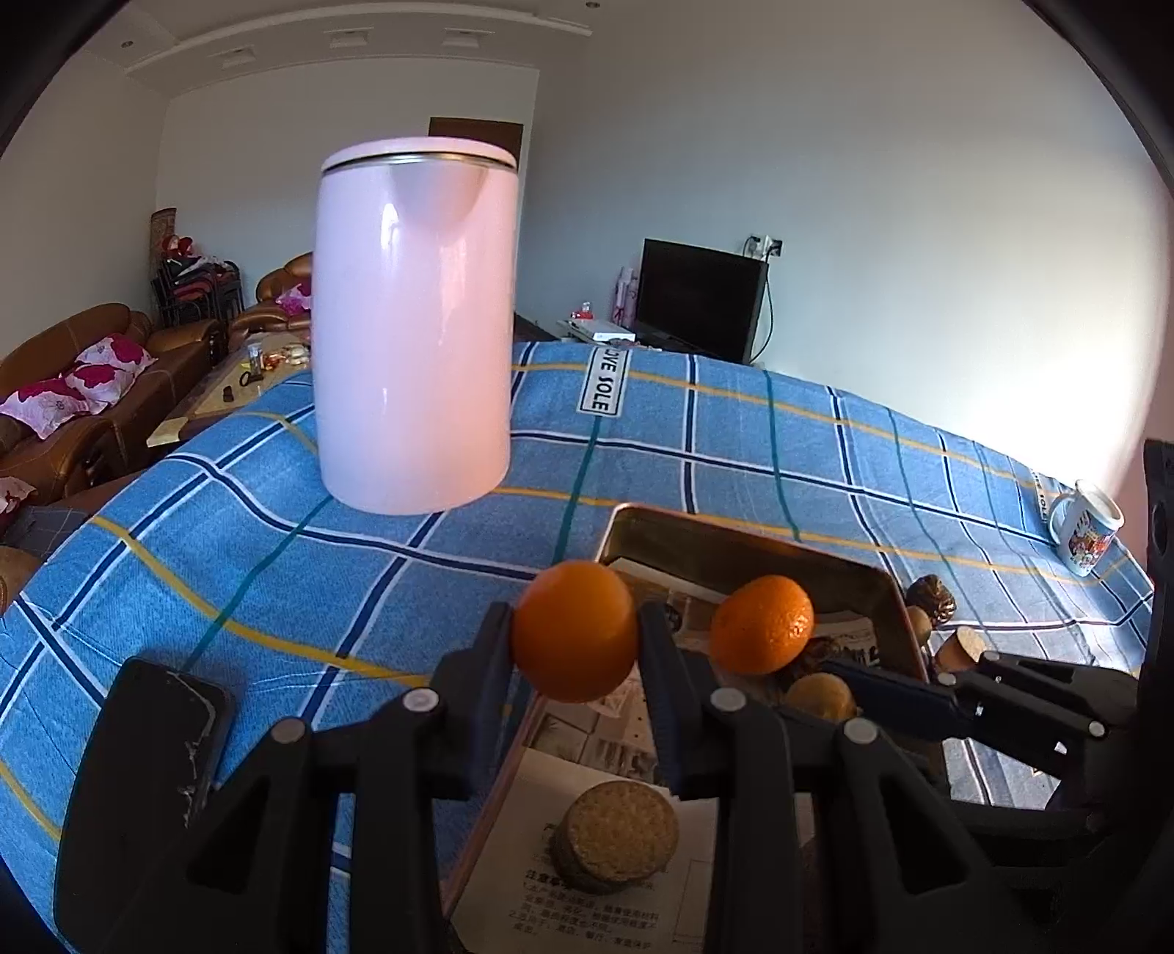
Q1. Distance, the pink kettle at x=417, y=220 to the orange at x=572, y=637? Report lengths in cm. Return JSON.
A1. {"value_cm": 19.6}

Q2. How broad is the orange at x=572, y=637? Report lengths in cm. Return JSON.
A2. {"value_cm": 3.1}

Q3. depth from camera for the pink kettle
Report lengths in cm. Return JSON.
A3. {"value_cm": 17.5}

